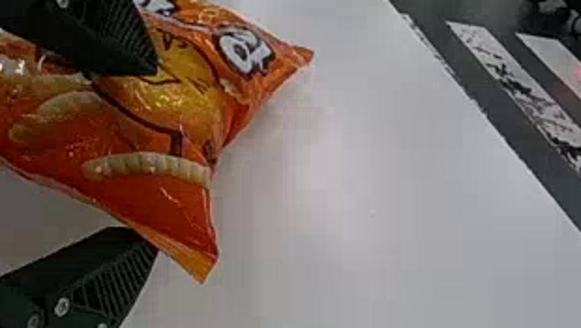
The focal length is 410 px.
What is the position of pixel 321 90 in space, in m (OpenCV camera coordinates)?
(0.028, -0.067, 0.369)

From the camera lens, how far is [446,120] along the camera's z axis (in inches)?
16.08

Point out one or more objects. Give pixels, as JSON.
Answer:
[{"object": "orange bag", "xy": [143, 115]}]

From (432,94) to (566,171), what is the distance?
192.0 cm

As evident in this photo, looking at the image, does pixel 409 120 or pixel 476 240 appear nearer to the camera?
pixel 476 240

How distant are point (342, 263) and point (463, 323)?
0.088 meters

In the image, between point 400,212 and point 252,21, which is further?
point 252,21

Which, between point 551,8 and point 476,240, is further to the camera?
point 551,8

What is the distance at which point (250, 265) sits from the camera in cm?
23.9

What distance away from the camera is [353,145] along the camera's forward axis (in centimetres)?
33.6

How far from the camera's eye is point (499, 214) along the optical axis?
34.3cm

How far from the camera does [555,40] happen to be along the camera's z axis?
3.179 meters

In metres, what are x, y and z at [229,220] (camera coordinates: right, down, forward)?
(-0.037, 0.035, 0.253)

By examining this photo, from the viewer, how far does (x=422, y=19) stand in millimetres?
2509

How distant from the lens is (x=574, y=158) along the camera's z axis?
2049 millimetres

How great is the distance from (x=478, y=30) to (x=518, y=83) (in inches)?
21.23

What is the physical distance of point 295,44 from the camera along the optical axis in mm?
404

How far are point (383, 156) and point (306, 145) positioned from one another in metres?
0.069
